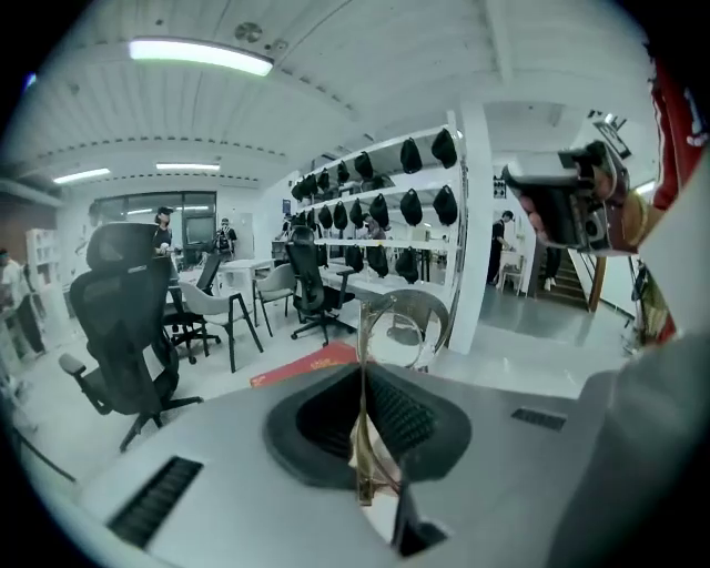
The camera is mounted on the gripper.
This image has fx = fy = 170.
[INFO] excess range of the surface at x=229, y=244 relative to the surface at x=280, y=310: 0.75 metres.
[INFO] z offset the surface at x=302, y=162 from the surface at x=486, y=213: 1.79 metres.
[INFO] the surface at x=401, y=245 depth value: 1.26 metres.
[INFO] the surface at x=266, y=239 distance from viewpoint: 4.26 metres.
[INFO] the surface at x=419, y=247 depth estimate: 1.17 metres.
